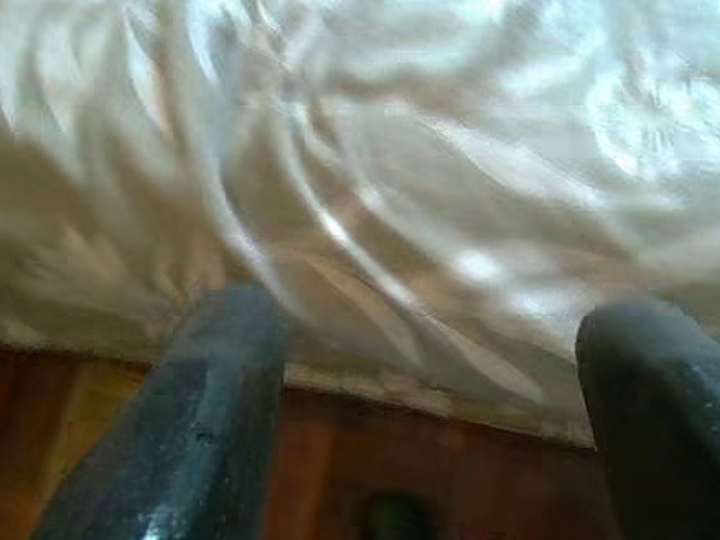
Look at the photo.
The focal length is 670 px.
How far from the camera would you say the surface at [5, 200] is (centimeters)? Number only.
29.2
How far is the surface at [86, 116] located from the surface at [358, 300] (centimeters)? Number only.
13.6
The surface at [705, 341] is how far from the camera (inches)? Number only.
3.1
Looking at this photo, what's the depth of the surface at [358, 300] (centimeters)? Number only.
29.3
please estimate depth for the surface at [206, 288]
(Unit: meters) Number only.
0.301
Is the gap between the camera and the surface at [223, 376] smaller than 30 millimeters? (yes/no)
No
